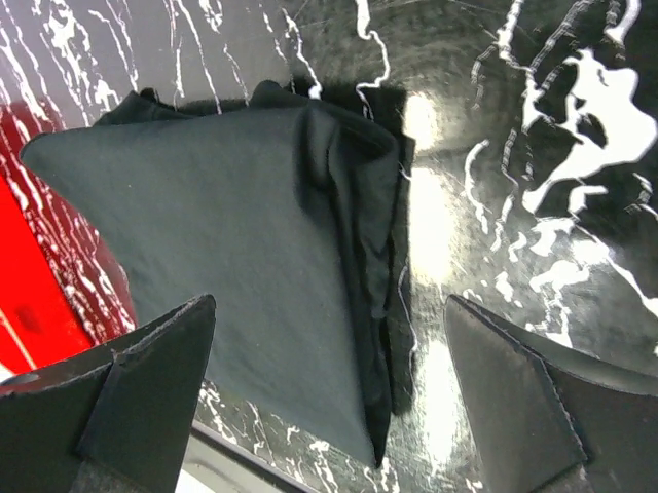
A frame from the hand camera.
1. What depth does the camera see the spot at pixel (534, 184) at? (Unit: cm) Just the number.
15.8
2. How much is the distance from the spot at pixel (300, 42) to the spot at pixel (330, 266)? (Unit: cm) Just the number.
10.6
3. Estimate how far from the lens the spot at pixel (330, 266) is. (Unit: cm) Just the number.
18.4
4. Compute the depth of the spot at pixel (151, 57) in camera coordinates. (Unit: cm) Just the number.
25.0
5. From the spot at pixel (219, 151), how far is the spot at pixel (534, 184)? (Unit: cm) Just the number.
13.9
6. What's the distance to the spot at pixel (219, 151) from the camera position? (Unit: cm) Just the number.
19.2
